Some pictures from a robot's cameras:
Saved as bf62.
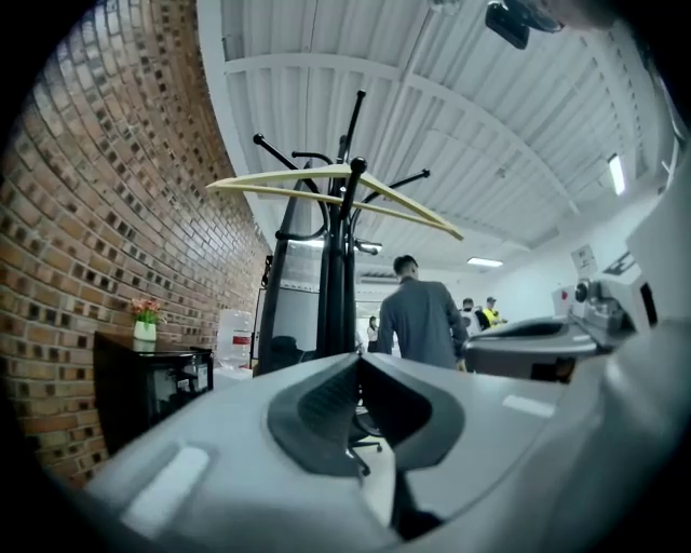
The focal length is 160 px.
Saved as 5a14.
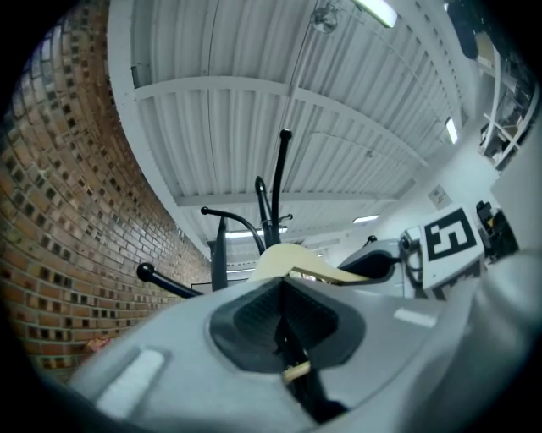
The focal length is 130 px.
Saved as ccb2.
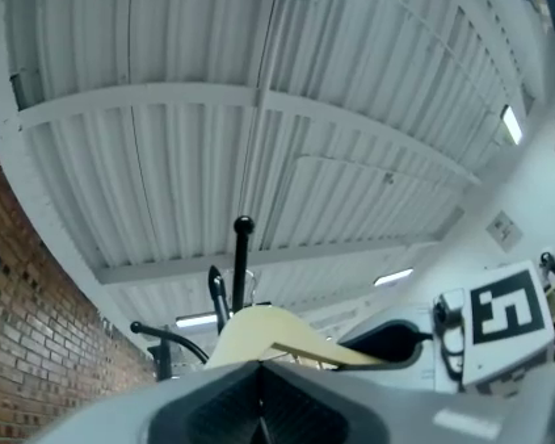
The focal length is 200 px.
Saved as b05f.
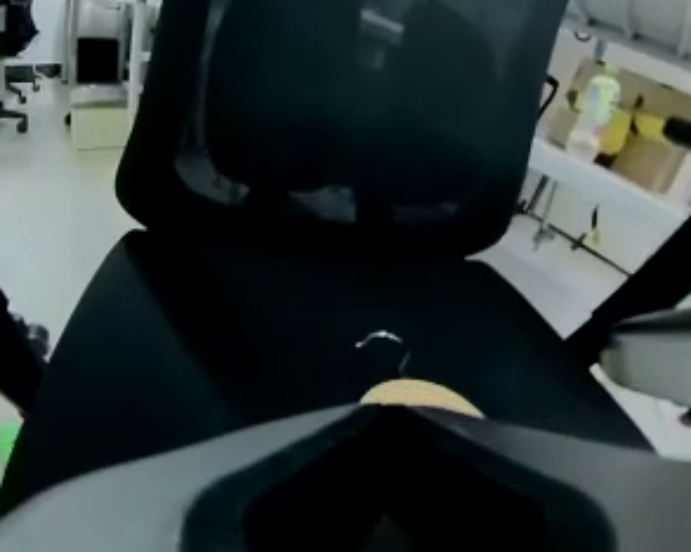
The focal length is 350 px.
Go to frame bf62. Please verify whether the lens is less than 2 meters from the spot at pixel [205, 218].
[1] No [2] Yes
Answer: 2
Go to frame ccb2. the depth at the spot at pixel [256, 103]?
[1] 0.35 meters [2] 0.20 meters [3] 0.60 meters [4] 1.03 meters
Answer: 4
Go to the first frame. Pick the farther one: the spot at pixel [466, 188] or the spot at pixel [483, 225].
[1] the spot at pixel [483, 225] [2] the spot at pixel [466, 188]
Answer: 1
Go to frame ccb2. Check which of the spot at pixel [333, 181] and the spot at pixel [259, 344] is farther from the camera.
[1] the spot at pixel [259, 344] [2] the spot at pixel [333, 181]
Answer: 2
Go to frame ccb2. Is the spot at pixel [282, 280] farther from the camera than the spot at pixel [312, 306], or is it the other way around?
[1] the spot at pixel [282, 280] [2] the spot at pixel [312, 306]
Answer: 2
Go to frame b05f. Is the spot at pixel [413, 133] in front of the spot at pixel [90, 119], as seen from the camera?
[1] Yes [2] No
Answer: 1
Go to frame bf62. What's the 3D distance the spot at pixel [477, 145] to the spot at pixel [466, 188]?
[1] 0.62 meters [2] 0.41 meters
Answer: 1
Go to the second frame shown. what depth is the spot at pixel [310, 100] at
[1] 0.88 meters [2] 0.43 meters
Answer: 1
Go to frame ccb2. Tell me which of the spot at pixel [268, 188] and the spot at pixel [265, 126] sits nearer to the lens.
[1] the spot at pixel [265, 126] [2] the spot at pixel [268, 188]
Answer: 1
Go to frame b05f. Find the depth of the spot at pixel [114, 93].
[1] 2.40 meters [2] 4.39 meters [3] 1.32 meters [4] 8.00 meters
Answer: 3
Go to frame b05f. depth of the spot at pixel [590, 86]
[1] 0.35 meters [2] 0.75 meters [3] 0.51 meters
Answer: 3
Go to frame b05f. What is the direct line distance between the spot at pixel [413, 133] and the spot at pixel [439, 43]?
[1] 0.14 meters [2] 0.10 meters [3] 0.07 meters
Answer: 2
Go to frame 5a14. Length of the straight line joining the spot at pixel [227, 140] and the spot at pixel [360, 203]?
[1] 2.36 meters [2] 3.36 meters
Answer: 2
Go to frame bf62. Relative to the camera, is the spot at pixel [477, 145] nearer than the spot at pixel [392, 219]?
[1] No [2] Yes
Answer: 2
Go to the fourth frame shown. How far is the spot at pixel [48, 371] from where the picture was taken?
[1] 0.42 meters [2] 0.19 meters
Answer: 2
